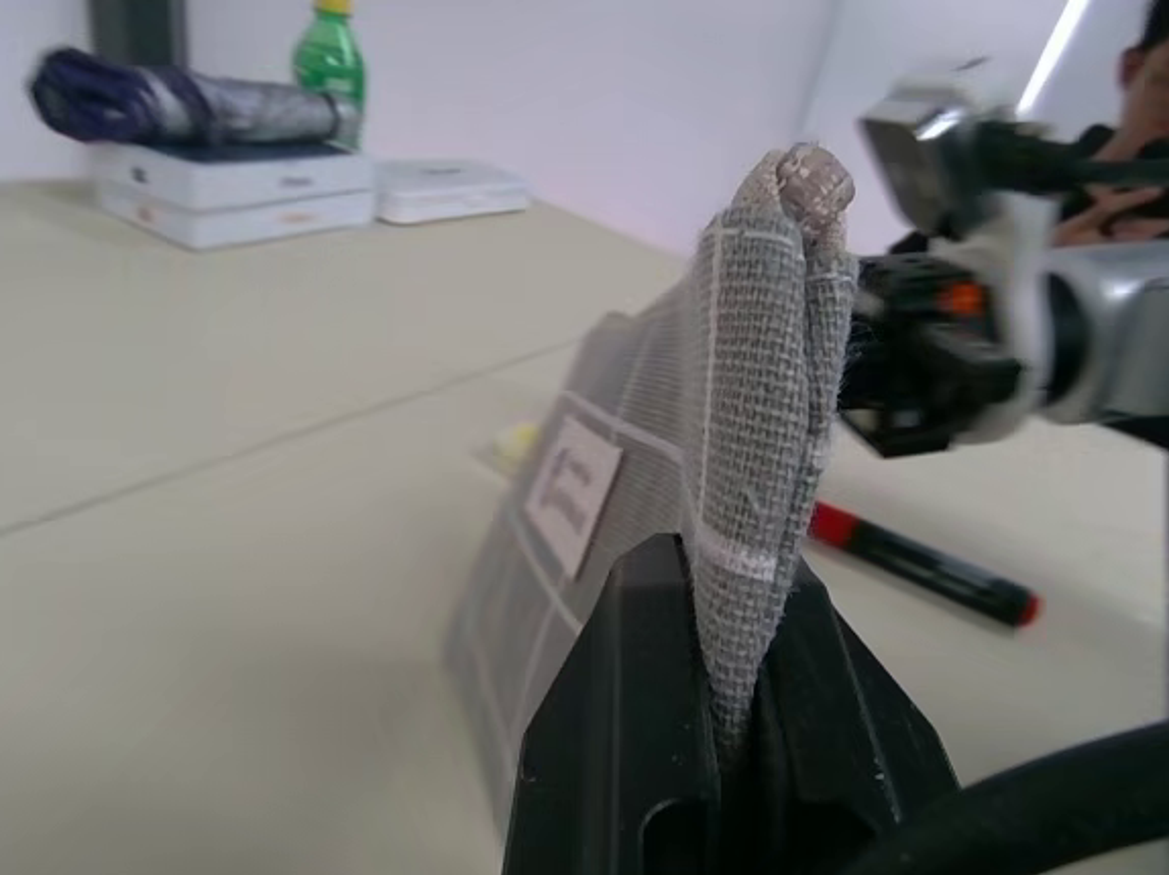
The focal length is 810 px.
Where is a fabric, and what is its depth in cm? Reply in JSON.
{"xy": [90, 100], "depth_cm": 46.5}
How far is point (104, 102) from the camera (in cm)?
46.6
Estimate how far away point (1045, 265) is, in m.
0.267
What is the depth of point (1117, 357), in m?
0.269
